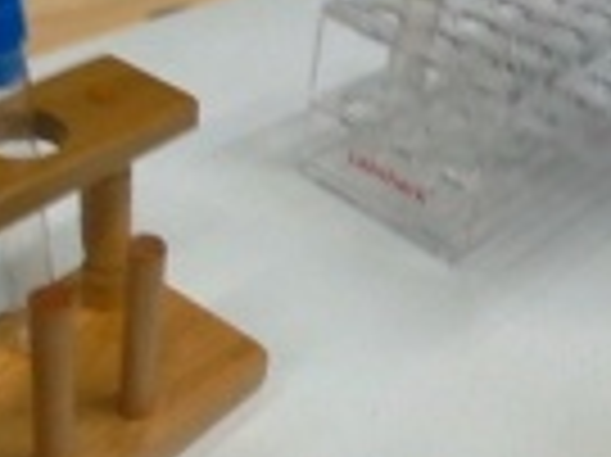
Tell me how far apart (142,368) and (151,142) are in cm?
5.8

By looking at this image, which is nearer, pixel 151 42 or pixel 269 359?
pixel 269 359

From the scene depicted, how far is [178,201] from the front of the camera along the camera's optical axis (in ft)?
1.22

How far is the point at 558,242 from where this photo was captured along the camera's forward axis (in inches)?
15.04

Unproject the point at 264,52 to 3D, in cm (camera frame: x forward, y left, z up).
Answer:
(48.2, 2.0, 8.5)

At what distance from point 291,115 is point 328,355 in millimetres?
150

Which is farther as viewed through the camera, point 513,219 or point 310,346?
point 513,219

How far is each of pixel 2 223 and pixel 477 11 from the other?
0.22 m

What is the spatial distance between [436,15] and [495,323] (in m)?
0.11

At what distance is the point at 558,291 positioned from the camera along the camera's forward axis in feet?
1.17

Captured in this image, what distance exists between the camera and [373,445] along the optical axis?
0.938 ft

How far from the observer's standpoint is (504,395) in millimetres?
309

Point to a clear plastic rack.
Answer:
(518, 70)

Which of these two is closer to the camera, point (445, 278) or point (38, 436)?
point (38, 436)

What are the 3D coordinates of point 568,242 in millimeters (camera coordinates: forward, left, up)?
(383, -101, -6)

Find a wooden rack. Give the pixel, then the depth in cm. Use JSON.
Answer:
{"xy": [65, 386], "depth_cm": 22.4}

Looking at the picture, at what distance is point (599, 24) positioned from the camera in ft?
1.25

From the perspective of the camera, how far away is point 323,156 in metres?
0.40

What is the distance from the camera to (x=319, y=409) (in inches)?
11.59
